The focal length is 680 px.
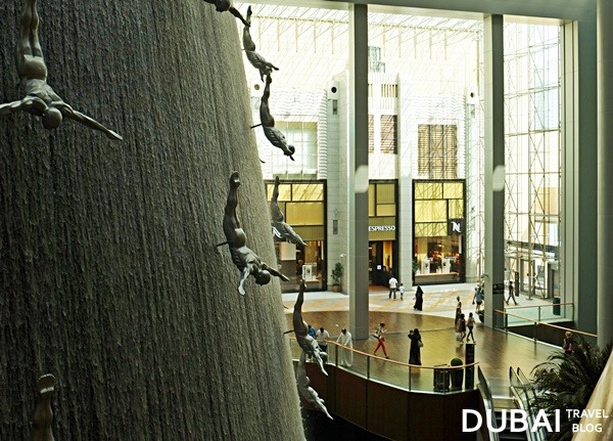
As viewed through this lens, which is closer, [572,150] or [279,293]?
[279,293]

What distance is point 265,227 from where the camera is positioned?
5594 mm

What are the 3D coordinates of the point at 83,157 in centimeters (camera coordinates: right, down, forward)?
(-106, -30, 321)

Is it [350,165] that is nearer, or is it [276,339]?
[276,339]

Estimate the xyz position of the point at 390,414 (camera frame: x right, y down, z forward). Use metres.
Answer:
(1.61, 3.71, 12.91)

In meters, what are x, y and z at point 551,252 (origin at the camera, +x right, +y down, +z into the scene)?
(9.57, 1.24, 26.44)

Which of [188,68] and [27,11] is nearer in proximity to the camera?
[27,11]

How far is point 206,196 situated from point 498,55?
58.0ft

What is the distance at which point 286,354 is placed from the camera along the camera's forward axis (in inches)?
204

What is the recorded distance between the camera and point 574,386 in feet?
37.4

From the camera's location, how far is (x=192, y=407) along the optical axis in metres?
3.48

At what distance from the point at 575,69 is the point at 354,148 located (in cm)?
782

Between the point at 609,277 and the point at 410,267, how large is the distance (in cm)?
1224

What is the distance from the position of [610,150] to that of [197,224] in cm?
1520

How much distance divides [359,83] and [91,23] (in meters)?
15.3

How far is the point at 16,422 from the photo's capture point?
2.65 meters

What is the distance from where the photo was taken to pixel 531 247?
27.5 metres

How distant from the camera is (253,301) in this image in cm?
455

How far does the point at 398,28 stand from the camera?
29.7 metres

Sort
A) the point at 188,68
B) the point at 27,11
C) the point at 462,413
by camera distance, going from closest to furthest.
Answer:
the point at 27,11, the point at 188,68, the point at 462,413

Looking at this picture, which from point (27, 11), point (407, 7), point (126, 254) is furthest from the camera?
point (407, 7)

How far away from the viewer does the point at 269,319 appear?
4844 millimetres

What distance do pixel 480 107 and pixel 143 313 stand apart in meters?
29.2
